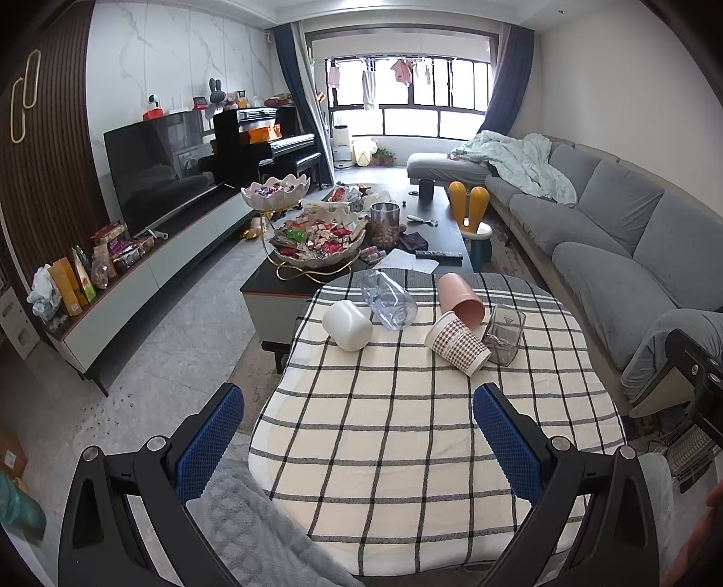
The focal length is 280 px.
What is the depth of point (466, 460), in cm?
30.2
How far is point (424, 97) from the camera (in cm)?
352.0
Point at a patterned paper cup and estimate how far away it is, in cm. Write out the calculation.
Pixel: (450, 339)
Edges: (444, 358), (471, 331)
Size in pixels = √((471 - 444)² + (358 - 331)²) = 38 px
True size ≈ 5.8 cm
Depth = focal length · true size / size in pixels = 280 · 5.8 / 38 = 42.7 cm
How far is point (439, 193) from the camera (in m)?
1.47
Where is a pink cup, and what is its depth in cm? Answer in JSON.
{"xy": [455, 292], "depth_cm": 46.9}
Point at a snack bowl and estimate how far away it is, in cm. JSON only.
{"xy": [279, 200], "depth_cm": 65.5}
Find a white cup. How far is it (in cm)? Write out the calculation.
Pixel: (350, 328)
Edges: (329, 308), (366, 344)
Size in pixels = √((366 - 329)² + (344 - 308)²) = 52 px
True size ≈ 8.5 cm
Depth = focal length · true size / size in pixels = 280 · 8.5 / 52 = 45.8 cm
